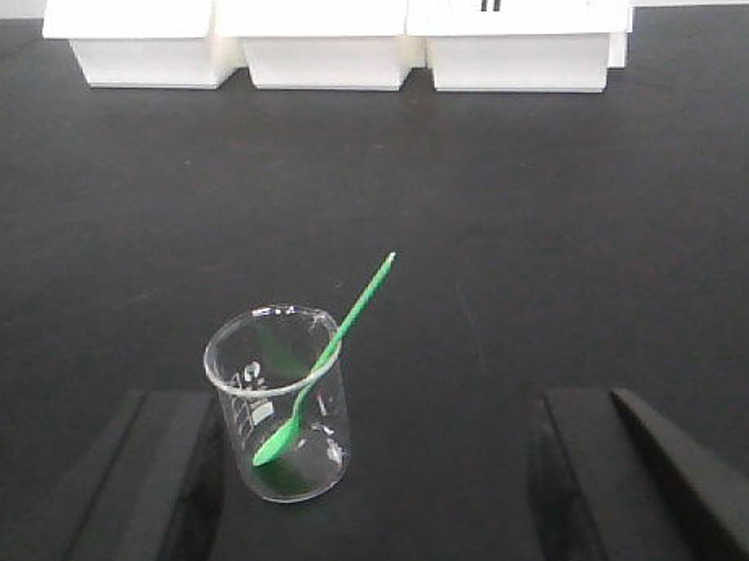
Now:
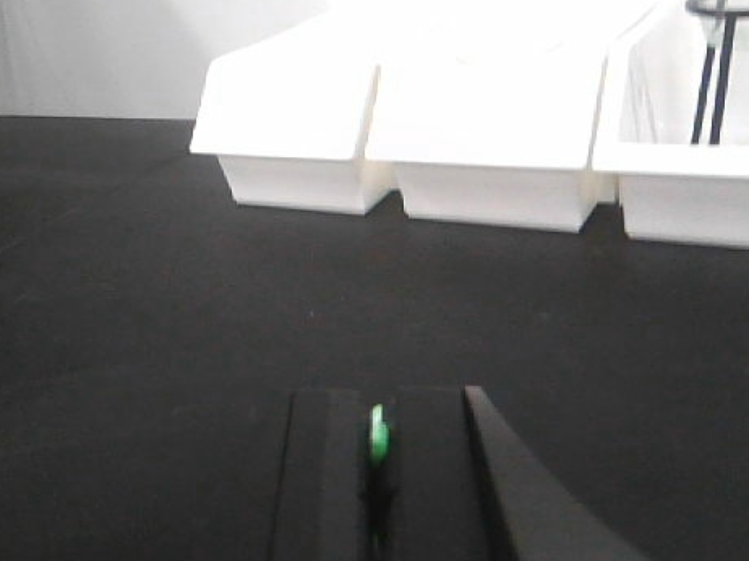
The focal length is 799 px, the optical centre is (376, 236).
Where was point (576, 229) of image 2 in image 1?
[396, 88]
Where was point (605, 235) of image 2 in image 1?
[420, 91]
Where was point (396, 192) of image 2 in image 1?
[242, 68]
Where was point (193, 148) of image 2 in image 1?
[46, 33]
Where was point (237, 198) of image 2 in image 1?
[91, 81]
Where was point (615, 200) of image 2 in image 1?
[425, 64]
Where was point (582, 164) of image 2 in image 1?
[400, 31]
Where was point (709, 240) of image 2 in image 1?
[496, 88]
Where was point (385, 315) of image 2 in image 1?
[252, 158]
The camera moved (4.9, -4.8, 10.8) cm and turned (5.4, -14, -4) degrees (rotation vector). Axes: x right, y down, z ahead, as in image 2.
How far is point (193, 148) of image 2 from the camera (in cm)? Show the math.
Same point in image 1: (46, 33)
Lens distortion: small
With the camera's turn undone = (46, 33) rotated by (-5.4, 14, 4) degrees = (272, 108)
Parallax in x = 272 - 193 = 79 px
Pixels from centre = 272 - 376 = -104 px
Depth = (focal length * move right - pixels from centre * move ahead) / parallax = (799 * 4.9 - (-104) * 10.8) / 79 = (3915.1 - (-1123.2)) / 79 = 5038.3 / 79 = 63.8 cm
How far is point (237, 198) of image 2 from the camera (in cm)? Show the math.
Same point in image 1: (91, 81)
Lens distortion: small
With the camera's turn undone = (91, 81) rotated by (-5.4, 14, 4) degrees = (308, 153)
Parallax in x = 308 - 237 = 71 px
Pixels from centre = 308 - 376 = -68 px
Depth = (focal length * move right - pixels from centre * move ahead) / parallax = (799 * 4.9 - (-68) * 10.8) / 71 = (3915.1 - (-734.4)) / 71 = 4649.5 / 71 = 65.5 cm
